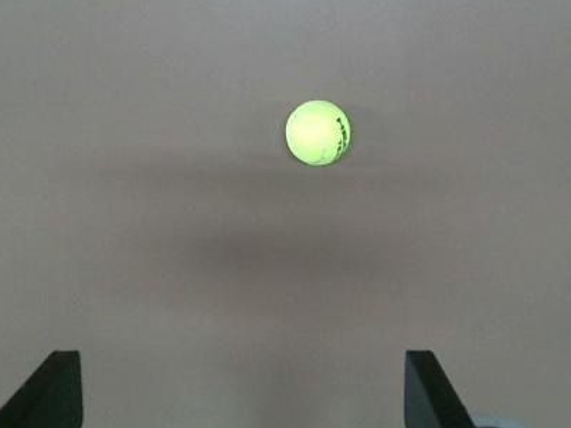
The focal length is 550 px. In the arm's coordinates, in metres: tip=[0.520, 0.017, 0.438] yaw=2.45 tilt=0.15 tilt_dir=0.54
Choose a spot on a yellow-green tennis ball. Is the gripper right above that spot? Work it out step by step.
Yellow-green tennis ball: pixel (318, 131)
Where the gripper would land: (289, 121)
Error right in the picture ≈ 0.029 m
Error up in the picture ≈ -0.007 m
Picture right, in the arm's axes = (cos(yaw), sin(yaw)) = (cos(2.45), sin(2.45)) = (-0.770, 0.638)
Picture up, in the arm's axes = (-sin(yaw), cos(yaw)) = (-0.638, -0.770)
Move = error right * picture right + error up * picture up = 0.029 * (-0.770, 0.638) + (-0.007) * (-0.638, -0.770) = (-0.018, 0.024) m
Goal = tip + move = (0.520, 0.017) + (-0.018, 0.024) = (0.502, 0.041) m
Distance to move = sqrt((-0.018)^2 + 0.024^2) = 0.030 m
Lined up (within 0.02 m)? 0.030 >= 0.02, so no
